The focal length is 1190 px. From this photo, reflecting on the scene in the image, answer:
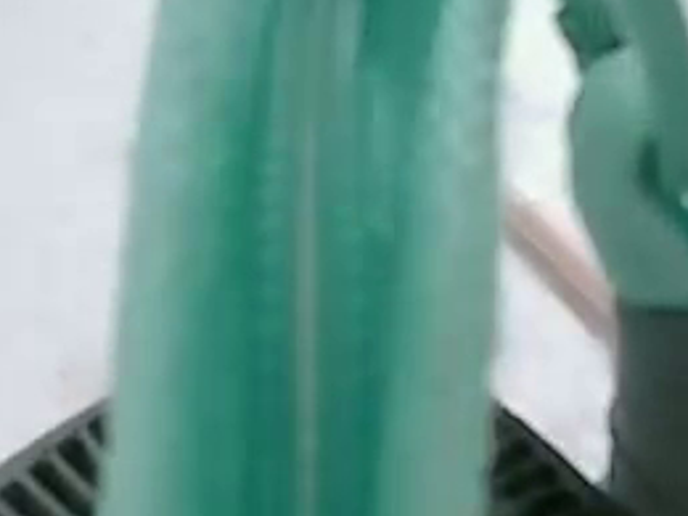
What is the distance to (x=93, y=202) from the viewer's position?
37.7 cm

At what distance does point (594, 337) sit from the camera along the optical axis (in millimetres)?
356

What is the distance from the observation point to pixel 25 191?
378 millimetres

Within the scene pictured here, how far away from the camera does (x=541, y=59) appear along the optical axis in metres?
0.46

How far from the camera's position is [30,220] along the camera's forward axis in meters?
0.37

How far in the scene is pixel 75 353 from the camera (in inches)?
13.07

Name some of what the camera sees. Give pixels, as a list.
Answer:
- mint-green see-through zip pouch (313, 194)

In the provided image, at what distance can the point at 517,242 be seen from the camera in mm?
382
